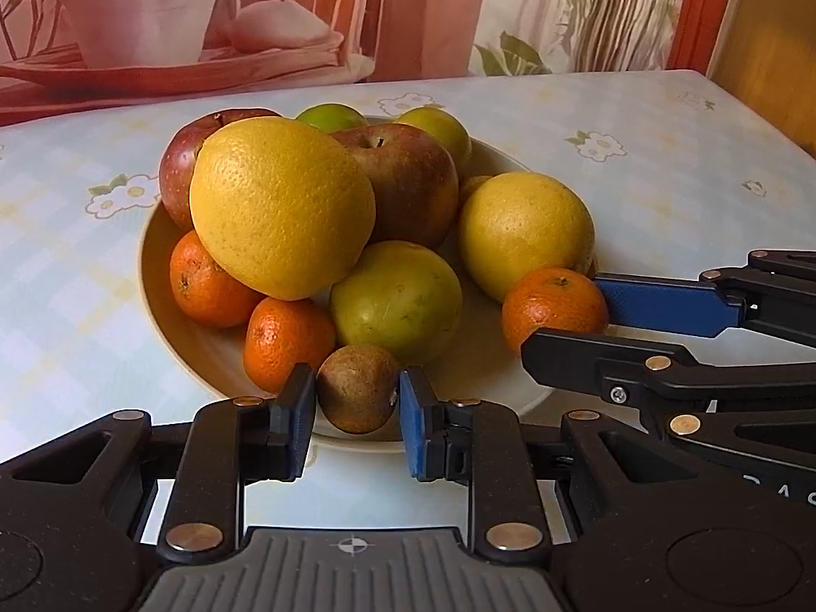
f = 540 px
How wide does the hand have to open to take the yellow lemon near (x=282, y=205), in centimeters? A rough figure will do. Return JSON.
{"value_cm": 6}
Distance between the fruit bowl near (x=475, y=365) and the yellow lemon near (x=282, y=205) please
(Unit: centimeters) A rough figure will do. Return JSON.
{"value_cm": 9}
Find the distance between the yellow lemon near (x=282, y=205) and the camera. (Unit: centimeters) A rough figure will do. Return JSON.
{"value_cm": 15}
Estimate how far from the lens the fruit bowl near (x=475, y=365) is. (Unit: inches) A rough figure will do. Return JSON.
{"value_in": 7}
